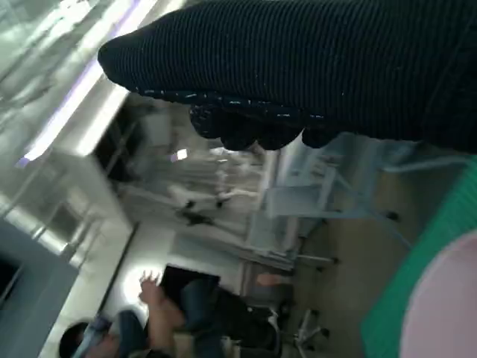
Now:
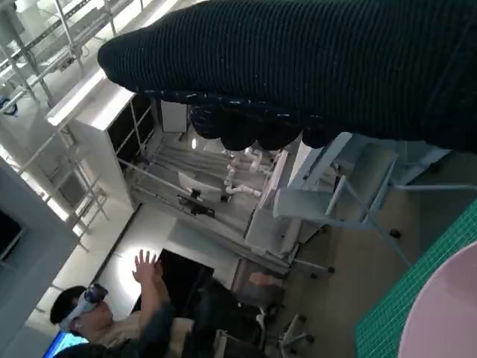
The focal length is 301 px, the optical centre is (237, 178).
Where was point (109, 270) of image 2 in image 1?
[115, 294]
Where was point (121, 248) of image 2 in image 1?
[124, 271]
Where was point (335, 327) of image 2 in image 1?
[348, 318]
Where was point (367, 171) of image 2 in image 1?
[355, 159]
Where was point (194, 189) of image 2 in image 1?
[188, 200]
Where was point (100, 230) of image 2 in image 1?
[99, 255]
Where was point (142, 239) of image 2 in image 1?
[144, 257]
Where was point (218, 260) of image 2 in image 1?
[223, 267]
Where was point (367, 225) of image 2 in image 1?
[364, 213]
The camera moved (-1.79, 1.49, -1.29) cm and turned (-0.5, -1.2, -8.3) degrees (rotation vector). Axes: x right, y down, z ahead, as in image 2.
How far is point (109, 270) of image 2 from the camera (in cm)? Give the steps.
Match in image 1: (115, 294)
Lens distortion: small
Corrected for the turn = (115, 294) rotated by (0.5, 1.2, 8.3) degrees = (108, 272)
Disparity in y = 272 - 270 = 2 px, too small to triangulate
Estimated depth ≈ 408.4 cm
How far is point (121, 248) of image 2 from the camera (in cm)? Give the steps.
Match in image 1: (124, 271)
Lens distortion: small
Corrected for the turn = (124, 271) rotated by (0.5, 1.2, 8.3) degrees = (119, 251)
Disparity in y = 251 - 248 = 3 px, too small to triangulate
Estimated depth ≈ 423.8 cm
